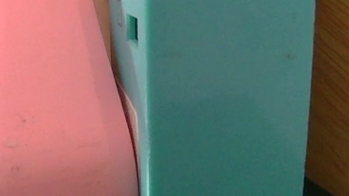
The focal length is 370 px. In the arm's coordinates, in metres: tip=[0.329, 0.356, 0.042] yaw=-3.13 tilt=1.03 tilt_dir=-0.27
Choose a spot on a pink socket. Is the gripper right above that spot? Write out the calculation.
Pink socket: pixel (51, 101)
Going straight down, the gripper lands at: (233, 150)
Error right in the picture: about 0.000 m
Error up in the picture: about 0.026 m
Picture right, in the arm's axes = (cos(yaw), sin(yaw)) = (cos(-3.13), sin(-3.13)) = (-1.000, -0.012)
Picture up, in the arm's axes = (-sin(yaw), cos(yaw)) = (0.012, -1.000)
Move = error right * picture right + error up * picture up = 0.000 * (-1.000, -0.012) + 0.026 * (0.012, -1.000) = (0.000, -0.026) m
Target = tip + move = (0.329, 0.356) + (0.000, -0.026) = (0.329, 0.330) m
Distance to move = sqrt(0.000^2 + (-0.026)^2) = 0.026 m
Lined up (within 0.02 m)? 0.026 >= 0.02, so no
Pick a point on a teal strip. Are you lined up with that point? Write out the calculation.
Teal strip: pixel (222, 64)
Going straight down, the gripper lands at: (233, 150)
Error right in the picture: about 0.031 m, after correcting for the viewing angle (in raw pixels, the point is left of the landing spot)
Error up in the picture: about 0.039 m
Picture right, in the arm's axes = (cos(yaw), sin(yaw)) = (cos(-3.13), sin(-3.13)) = (-1.000, -0.012)
Picture up, in the arm's axes = (-sin(yaw), cos(yaw)) = (0.012, -1.000)
Move = error right * picture right + error up * picture up = 0.031 * (-1.000, -0.012) + 0.039 * (0.012, -1.000) = (-0.031, -0.039) m
Target = tip + move = (0.329, 0.356) + (-0.031, -0.039) = (0.298, 0.317) m
Distance to move = sqrt((-0.031)^2 + (-0.039)^2) = 0.050 m
Lined up (within 0.02 m)? 0.050 >= 0.02, so no
